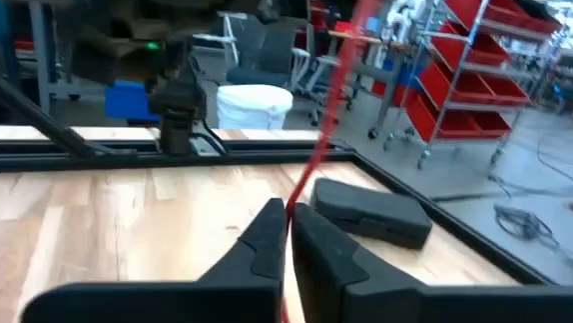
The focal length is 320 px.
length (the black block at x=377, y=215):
15.6 cm
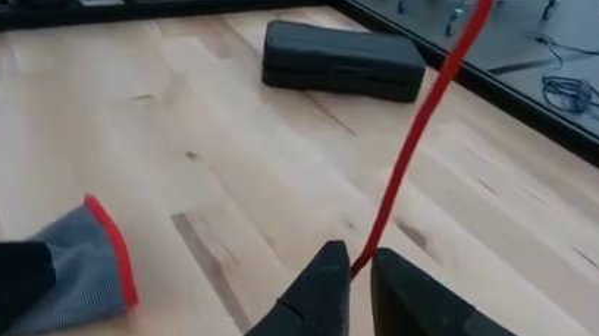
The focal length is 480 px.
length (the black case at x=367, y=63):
15.2 cm
